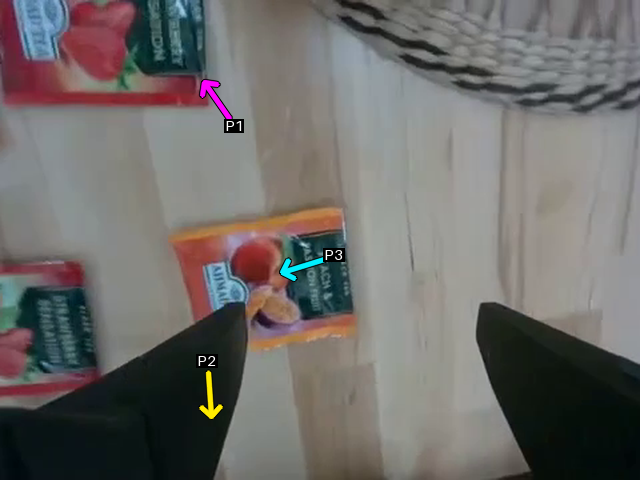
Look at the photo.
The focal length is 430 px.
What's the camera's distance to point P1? Approx. 172 mm.
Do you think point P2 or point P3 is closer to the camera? Point P2.
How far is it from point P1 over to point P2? Approx. 134 mm.
